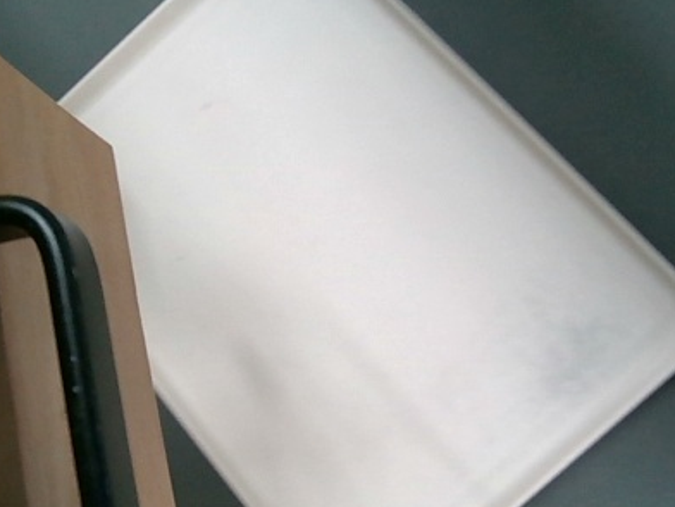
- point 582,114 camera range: 39.6 cm
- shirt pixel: not visible
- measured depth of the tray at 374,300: 39.6 cm
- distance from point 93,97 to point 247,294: 17.3 cm
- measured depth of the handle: 12.8 cm
